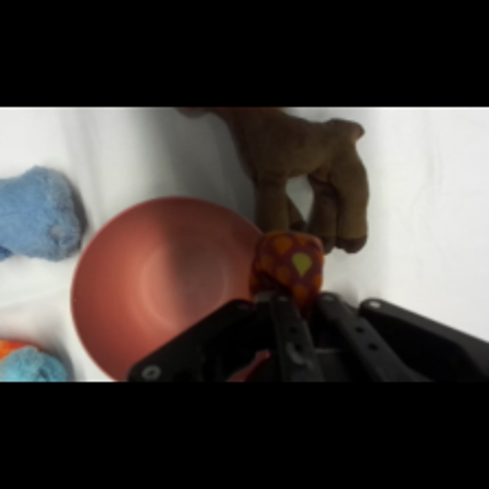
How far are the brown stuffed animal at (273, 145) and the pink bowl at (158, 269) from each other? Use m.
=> 0.163 m
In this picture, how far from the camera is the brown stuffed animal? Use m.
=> 0.214 m
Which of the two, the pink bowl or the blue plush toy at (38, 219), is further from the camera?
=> the pink bowl
